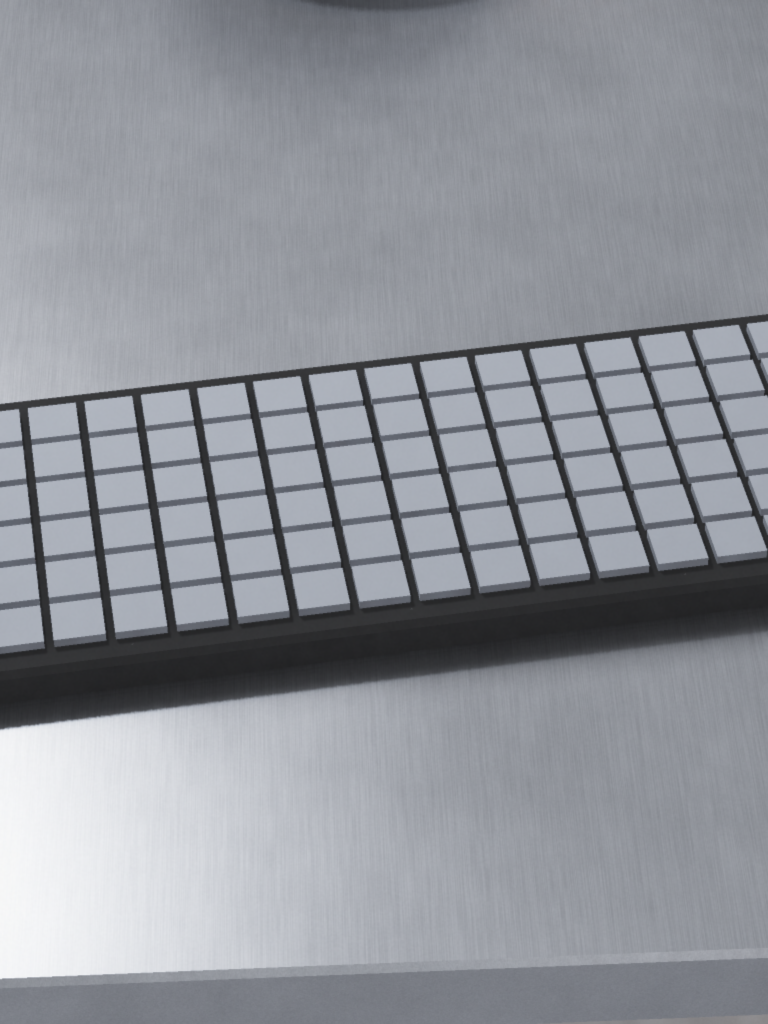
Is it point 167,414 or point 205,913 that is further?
point 167,414

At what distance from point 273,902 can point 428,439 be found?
188 millimetres

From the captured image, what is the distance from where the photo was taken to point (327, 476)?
956 mm

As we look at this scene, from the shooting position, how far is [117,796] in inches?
34.41

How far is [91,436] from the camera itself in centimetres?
97.1

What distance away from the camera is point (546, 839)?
2.817 ft

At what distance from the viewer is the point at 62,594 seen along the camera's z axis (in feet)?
3.00

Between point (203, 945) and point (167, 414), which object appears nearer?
point (203, 945)

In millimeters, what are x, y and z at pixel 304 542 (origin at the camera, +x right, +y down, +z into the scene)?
(-25, 10, 929)

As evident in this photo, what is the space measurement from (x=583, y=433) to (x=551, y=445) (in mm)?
11

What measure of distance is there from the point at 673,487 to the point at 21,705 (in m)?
0.22

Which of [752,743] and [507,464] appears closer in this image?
[752,743]

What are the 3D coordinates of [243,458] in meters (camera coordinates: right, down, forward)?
(-0.046, -0.018, 0.959)

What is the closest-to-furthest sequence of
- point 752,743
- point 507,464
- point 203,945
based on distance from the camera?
1. point 203,945
2. point 752,743
3. point 507,464

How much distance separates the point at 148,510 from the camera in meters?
0.94

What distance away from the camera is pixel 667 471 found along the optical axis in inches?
37.44

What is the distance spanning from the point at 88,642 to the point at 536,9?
0.40m

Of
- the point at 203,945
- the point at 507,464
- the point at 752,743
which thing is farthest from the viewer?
the point at 507,464

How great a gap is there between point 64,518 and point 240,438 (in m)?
0.07

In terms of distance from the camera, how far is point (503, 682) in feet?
2.97

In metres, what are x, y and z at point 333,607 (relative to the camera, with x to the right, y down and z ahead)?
(-0.016, 0.030, 0.909)

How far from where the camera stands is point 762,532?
36.74 inches
